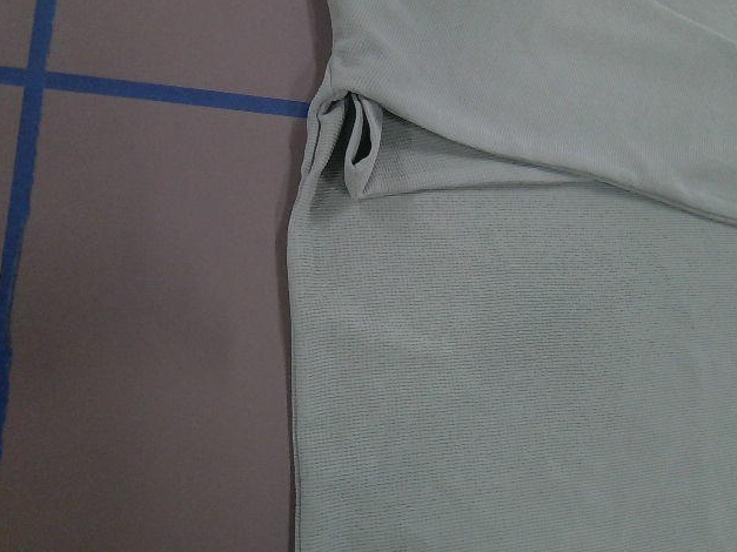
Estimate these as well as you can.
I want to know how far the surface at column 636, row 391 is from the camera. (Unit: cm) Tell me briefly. It's about 34.2 cm away.
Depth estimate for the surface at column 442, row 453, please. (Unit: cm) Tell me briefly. It's roughly 30.6 cm from the lens.
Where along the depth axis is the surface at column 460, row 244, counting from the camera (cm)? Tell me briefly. 33.1 cm from the camera.
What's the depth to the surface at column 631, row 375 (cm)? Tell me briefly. 34.3 cm.
